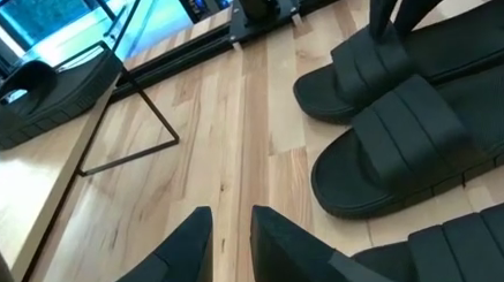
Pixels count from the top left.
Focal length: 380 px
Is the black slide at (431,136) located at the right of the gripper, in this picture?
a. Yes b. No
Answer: a. Yes
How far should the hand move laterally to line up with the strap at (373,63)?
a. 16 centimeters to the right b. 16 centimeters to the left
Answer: a. 16 centimeters to the right
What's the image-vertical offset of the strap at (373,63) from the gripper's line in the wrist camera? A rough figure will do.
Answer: 2 centimeters up
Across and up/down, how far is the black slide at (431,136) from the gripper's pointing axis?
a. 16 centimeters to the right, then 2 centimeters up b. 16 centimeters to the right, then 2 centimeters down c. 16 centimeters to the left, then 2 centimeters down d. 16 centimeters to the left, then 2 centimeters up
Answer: b. 16 centimeters to the right, then 2 centimeters down
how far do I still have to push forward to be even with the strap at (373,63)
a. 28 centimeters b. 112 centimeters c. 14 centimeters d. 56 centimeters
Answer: a. 28 centimeters
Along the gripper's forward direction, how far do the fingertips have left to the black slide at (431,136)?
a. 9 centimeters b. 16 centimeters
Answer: b. 16 centimeters
